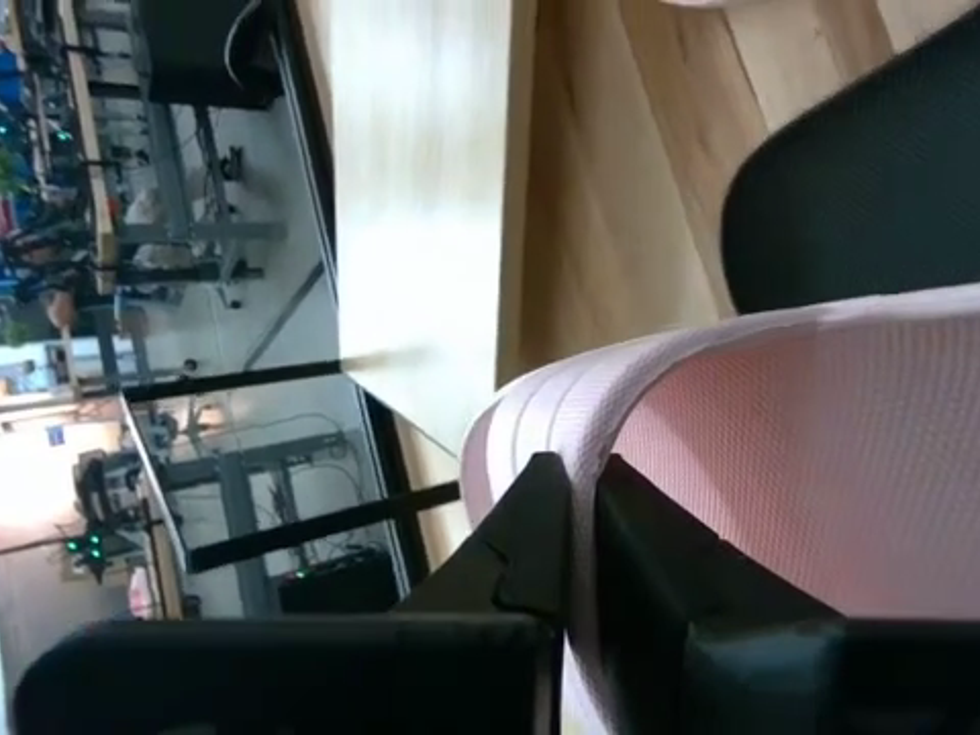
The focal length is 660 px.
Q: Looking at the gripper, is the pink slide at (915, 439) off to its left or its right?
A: right
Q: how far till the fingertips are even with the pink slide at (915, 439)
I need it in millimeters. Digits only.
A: 20
